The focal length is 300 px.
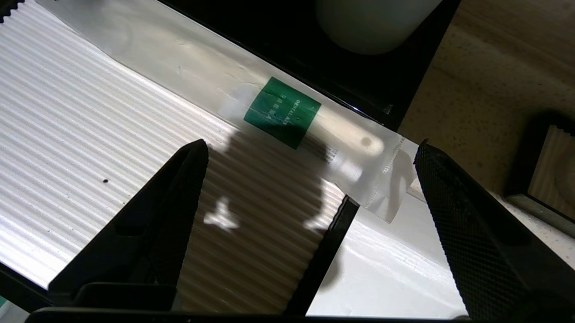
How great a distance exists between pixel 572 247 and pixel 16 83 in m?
0.377

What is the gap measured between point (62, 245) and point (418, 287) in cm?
34.7

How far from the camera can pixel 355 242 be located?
333mm

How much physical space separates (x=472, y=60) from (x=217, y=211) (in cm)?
23.1

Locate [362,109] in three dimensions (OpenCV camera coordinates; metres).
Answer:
(0.043, -0.029, 0.166)

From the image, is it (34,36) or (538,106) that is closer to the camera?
(34,36)

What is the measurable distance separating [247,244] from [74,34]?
15.1 cm

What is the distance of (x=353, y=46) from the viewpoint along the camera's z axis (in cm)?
17.7

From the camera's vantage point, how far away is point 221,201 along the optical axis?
146 mm

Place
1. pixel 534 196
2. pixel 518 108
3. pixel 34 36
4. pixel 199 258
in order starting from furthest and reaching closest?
pixel 518 108 > pixel 534 196 > pixel 34 36 > pixel 199 258

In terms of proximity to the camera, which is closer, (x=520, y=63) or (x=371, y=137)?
(x=371, y=137)

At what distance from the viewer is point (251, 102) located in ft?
0.492

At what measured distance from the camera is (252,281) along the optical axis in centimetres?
13.9

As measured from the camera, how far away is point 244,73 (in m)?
0.154

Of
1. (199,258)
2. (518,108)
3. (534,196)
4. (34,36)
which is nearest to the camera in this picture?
(199,258)

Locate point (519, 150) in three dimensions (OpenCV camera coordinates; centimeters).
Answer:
(18.4, -0.8, 23.1)

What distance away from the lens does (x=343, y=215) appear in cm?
15.2

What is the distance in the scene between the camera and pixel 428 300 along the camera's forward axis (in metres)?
0.341

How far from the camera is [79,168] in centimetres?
14.3

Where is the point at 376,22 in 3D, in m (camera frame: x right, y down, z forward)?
(0.047, -0.074, 0.157)

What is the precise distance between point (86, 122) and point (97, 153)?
0.018m

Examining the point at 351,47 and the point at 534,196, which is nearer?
the point at 351,47
